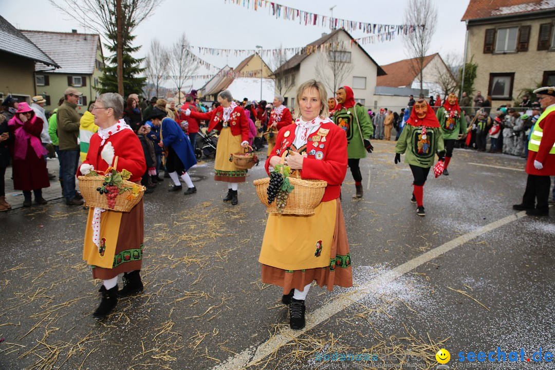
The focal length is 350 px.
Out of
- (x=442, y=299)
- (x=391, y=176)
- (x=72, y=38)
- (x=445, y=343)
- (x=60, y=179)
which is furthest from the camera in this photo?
(x=72, y=38)

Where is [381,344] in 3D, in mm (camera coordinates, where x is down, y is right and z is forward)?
(1299, 845, 2867)

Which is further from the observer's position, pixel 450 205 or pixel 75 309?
pixel 450 205

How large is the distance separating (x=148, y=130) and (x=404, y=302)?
5.73 metres

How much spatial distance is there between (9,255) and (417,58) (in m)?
26.4

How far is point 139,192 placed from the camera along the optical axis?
9.71 ft

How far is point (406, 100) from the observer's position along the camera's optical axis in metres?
35.6

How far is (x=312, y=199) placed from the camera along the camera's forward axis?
8.39 ft

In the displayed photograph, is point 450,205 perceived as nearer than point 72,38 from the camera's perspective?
Yes

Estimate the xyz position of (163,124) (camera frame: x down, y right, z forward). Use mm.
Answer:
(-1335, -2527, 7762)

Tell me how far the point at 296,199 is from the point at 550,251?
4.34m

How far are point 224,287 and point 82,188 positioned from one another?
1723mm

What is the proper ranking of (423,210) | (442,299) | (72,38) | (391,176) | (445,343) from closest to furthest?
(445,343) < (442,299) < (423,210) < (391,176) < (72,38)

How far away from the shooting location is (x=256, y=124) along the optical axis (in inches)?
609

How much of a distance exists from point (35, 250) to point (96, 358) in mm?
2807

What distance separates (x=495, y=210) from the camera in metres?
6.74

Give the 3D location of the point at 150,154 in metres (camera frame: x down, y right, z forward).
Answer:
(-0.71, -2.96, 8.21)

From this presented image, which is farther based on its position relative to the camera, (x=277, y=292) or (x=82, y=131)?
(x=82, y=131)

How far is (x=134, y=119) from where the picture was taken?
7.89m

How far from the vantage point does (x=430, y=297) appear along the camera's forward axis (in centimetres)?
360

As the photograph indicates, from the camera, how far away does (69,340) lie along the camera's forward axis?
9.42 feet

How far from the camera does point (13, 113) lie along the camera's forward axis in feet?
23.4

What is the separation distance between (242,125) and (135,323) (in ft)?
14.5
